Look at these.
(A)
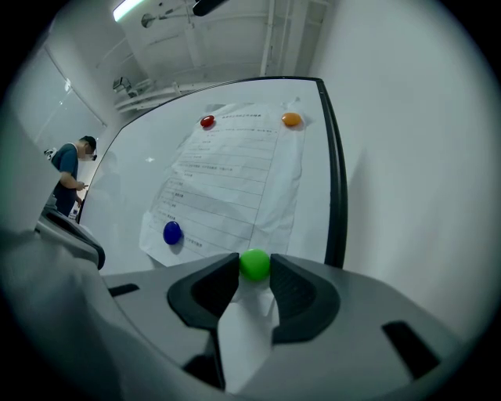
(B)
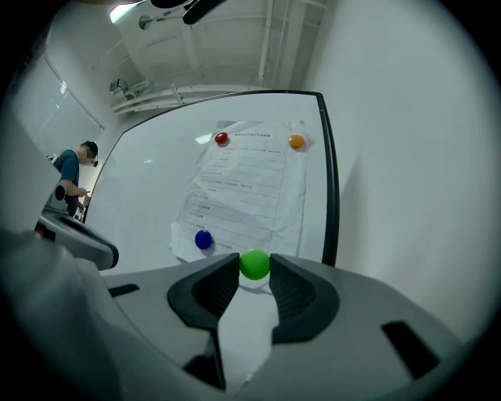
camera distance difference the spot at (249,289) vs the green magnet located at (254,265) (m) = 0.034
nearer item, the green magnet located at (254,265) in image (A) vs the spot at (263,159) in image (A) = green magnet located at (254,265) in image (A)
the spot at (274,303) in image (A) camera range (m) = 0.089
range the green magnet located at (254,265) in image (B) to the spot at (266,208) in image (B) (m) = 0.085
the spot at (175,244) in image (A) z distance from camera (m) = 0.128
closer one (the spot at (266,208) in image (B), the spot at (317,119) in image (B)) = spot at (266,208) in image (B)
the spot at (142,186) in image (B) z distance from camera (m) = 0.250
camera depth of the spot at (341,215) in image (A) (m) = 0.104
